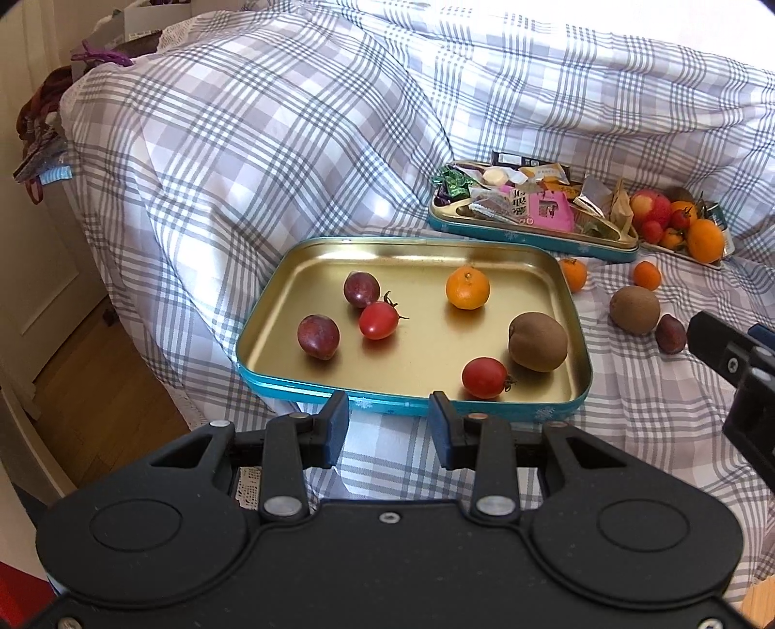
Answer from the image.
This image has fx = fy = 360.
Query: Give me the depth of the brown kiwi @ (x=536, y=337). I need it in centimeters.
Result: Around 28.2 centimeters.
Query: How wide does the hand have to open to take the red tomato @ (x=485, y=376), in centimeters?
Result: Around 3.5 centimeters across.
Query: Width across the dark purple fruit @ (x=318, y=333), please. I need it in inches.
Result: 1.6 inches or so.
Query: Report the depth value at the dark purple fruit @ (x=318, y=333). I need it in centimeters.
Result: The depth is 31.0 centimeters.
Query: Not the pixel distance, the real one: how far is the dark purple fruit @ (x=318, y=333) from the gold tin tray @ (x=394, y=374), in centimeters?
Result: About 7.5 centimeters, straight-line.
